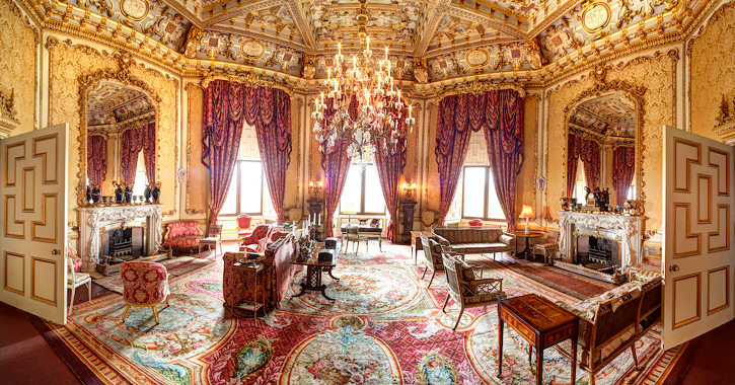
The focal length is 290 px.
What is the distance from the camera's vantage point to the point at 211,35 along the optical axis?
767 centimetres

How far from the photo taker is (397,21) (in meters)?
7.52

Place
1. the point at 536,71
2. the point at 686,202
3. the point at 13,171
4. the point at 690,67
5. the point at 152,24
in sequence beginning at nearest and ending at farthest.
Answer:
the point at 686,202, the point at 13,171, the point at 690,67, the point at 152,24, the point at 536,71

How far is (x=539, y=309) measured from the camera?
2502 millimetres

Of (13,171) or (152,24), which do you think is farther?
(152,24)

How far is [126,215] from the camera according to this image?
650 centimetres

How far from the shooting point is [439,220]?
9.27 m

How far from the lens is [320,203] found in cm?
922

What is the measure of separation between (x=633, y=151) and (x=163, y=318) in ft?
42.4

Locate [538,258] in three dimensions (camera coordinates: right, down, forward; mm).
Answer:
(4452, 1726, 7457)

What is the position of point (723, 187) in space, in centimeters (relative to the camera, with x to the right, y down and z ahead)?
(412, -5, 332)

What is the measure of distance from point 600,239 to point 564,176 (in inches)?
67.5

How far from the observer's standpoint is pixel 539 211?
8.01 m

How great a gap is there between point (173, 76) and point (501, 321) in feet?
30.2

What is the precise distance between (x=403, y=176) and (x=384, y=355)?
6887 mm

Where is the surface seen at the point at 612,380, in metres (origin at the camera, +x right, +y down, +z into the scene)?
(2.33, 1.79, 2.73)

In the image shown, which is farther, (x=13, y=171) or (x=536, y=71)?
(x=536, y=71)

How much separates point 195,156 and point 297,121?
124 inches

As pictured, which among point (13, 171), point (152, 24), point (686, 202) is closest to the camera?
point (686, 202)

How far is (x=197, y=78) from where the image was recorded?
7.99m

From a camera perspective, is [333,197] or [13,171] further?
[333,197]

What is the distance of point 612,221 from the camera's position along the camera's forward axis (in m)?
6.11

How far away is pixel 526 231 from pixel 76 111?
10.4 meters
